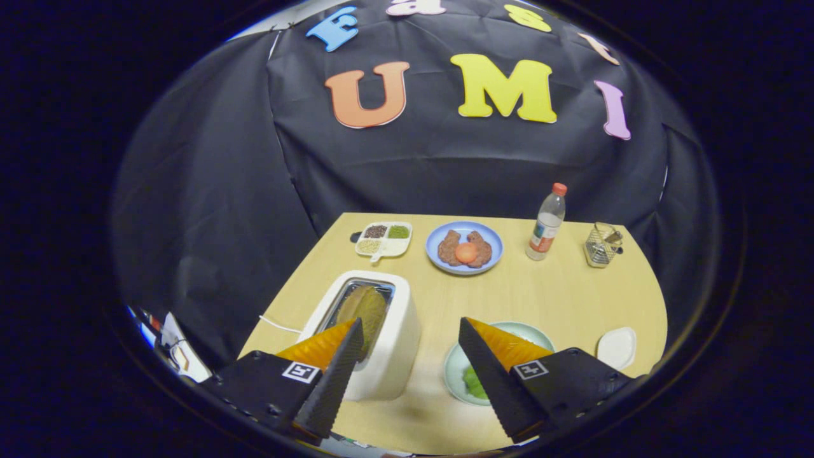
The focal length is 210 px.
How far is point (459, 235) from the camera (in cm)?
59.6
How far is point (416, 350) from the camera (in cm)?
32.3
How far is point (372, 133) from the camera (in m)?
0.651
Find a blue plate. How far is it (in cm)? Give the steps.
Pixel: (462, 226)
Edges: (425, 248), (503, 248)
Apparent size = 503 − 425 = 78 px
Physical size ≈ 21.7 cm
Distance = focal length × physical size ÷ apparent size = 210 × 21.7 ÷ 78 = 58.4 cm
